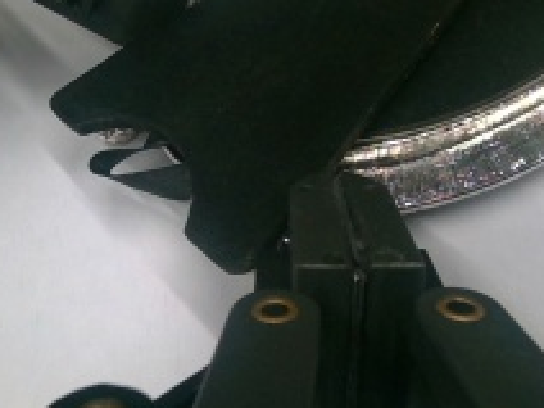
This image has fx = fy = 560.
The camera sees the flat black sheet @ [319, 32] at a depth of 11.3cm.
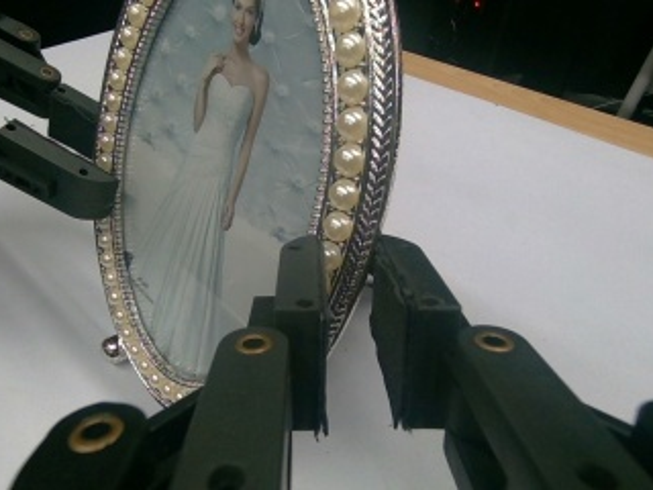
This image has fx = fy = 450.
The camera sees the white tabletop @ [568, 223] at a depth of 27.7cm.
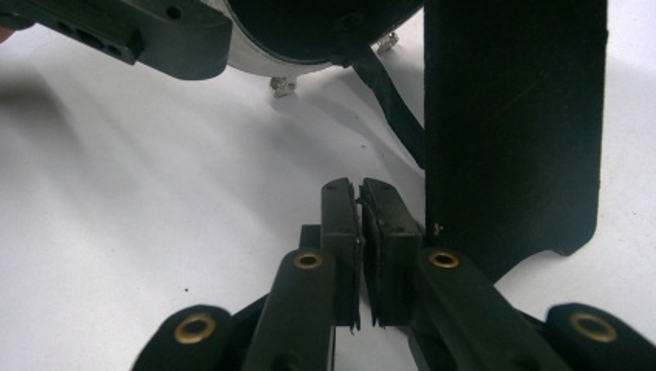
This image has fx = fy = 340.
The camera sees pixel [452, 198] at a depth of 7.6cm.
